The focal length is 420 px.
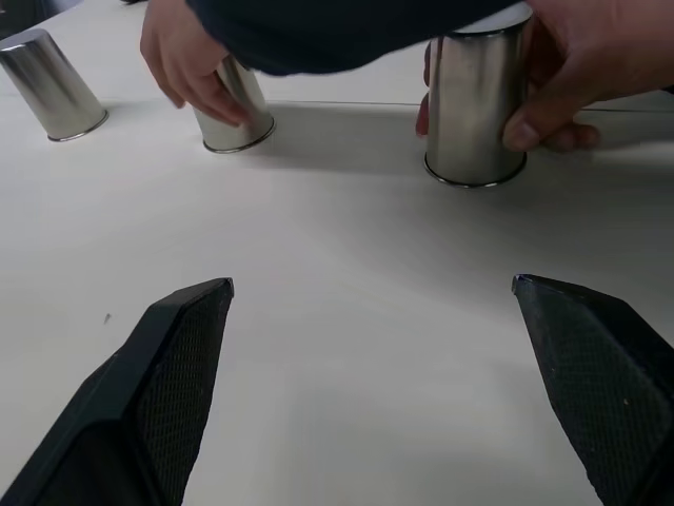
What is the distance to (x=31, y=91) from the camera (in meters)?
0.357

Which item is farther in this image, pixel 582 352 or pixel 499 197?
pixel 499 197

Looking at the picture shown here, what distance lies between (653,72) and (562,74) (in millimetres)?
35

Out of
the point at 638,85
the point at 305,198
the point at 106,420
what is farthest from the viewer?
the point at 305,198

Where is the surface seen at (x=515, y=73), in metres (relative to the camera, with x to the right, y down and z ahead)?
(0.087, -0.085, 0.195)

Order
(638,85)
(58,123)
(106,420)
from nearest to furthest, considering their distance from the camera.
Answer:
1. (106,420)
2. (638,85)
3. (58,123)

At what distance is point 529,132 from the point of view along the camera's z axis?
0.203m

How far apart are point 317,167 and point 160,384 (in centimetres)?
22.9

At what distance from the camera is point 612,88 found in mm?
184

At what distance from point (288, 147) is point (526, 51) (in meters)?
0.164

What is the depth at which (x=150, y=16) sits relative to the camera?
0.250 meters

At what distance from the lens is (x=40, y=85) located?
0.355 meters

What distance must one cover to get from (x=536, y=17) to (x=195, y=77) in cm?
18.9

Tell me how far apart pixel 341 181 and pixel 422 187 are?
51 millimetres

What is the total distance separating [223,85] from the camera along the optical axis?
0.275m

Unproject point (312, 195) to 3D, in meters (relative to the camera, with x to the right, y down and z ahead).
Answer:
(-0.012, -0.035, 0.258)

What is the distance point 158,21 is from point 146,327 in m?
0.239

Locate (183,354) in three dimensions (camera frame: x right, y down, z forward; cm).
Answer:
(-2.5, 1.7, 7.1)

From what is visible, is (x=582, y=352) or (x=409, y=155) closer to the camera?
(x=582, y=352)

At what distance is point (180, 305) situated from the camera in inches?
3.00

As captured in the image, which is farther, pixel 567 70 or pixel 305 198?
pixel 305 198

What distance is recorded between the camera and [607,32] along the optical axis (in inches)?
6.92

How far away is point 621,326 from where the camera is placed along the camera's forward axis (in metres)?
0.069
